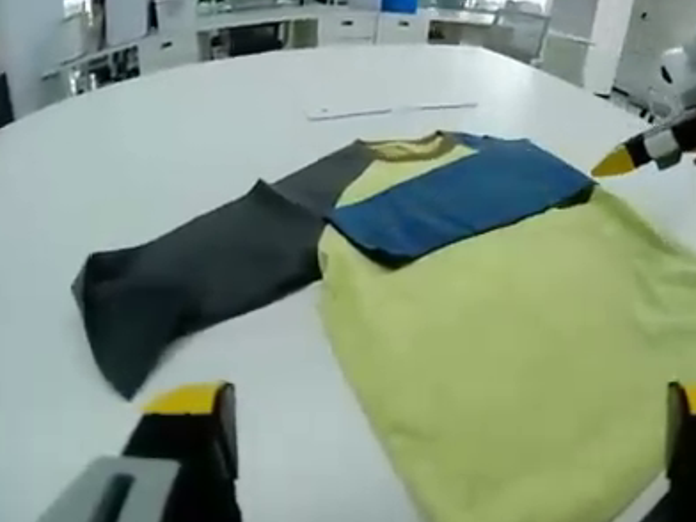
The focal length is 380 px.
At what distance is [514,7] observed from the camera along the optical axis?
2.39 meters

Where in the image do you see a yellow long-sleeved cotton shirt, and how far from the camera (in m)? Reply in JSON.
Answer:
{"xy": [529, 348], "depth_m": 0.221}

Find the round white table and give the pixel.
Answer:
[25,329]

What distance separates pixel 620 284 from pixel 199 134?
563 mm

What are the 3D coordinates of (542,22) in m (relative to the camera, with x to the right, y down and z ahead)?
(1.354, -1.806, 2.112)

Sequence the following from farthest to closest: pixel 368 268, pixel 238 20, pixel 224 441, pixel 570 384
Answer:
pixel 238 20
pixel 368 268
pixel 570 384
pixel 224 441

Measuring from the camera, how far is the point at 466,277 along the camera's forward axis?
274 mm

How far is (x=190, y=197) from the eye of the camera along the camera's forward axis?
0.38 metres

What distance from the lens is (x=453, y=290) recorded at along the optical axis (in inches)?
10.42

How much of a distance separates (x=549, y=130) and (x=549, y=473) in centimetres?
54.1

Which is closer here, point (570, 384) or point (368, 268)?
point (570, 384)

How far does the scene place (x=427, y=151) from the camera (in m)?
0.43

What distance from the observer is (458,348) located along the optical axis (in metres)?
0.23

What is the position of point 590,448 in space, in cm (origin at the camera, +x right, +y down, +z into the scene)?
(12.9, 11.3, 16.2)

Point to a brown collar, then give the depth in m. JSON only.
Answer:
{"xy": [411, 148], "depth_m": 0.434}

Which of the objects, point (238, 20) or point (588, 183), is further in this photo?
point (238, 20)

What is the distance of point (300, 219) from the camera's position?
0.33 m

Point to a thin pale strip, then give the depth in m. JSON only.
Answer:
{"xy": [393, 109], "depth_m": 0.562}

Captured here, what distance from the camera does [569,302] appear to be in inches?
9.70

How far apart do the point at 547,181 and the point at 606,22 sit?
4.49 meters

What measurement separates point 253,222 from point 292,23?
2.96 metres

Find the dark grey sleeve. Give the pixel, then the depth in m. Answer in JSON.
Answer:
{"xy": [192, 284], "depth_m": 0.276}
